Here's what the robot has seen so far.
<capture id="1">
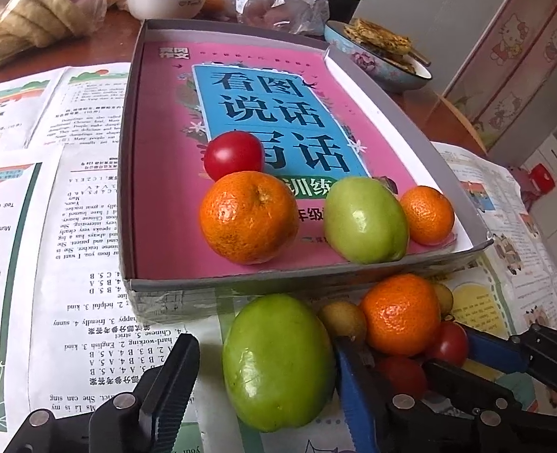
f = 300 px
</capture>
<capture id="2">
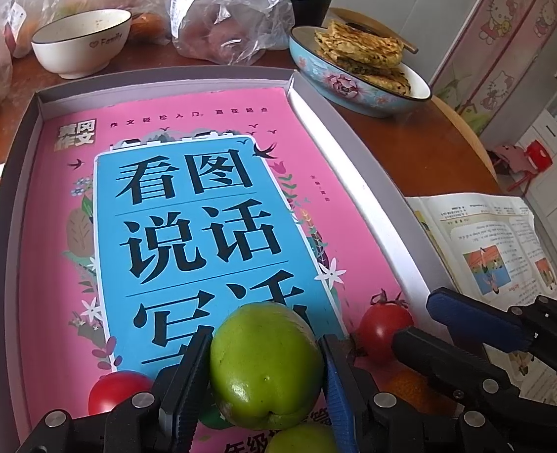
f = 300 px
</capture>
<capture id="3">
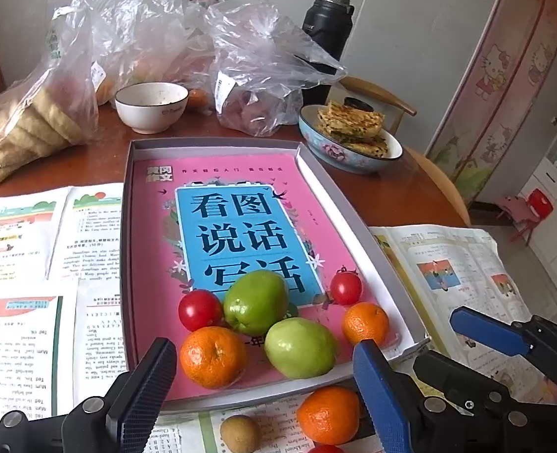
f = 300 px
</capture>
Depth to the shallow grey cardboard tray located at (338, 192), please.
around 0.34 metres

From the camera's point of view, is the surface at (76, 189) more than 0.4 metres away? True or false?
false

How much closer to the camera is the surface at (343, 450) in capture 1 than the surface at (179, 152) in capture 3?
0.25 metres

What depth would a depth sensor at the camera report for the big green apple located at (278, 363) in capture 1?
around 0.09 metres

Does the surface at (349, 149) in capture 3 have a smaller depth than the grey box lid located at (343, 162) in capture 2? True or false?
false

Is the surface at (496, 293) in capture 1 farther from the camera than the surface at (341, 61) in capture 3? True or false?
false

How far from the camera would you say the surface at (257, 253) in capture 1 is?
around 0.12 metres

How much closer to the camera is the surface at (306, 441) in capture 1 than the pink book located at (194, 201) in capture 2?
0.07 metres

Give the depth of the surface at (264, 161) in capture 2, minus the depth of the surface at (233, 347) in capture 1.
0.11 metres

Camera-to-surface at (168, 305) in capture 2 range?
around 0.13 metres

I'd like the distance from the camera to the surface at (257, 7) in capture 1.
around 0.36 metres

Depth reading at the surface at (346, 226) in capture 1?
around 0.14 metres

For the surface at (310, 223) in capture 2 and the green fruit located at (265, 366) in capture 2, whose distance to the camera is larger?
the surface at (310, 223) in capture 2

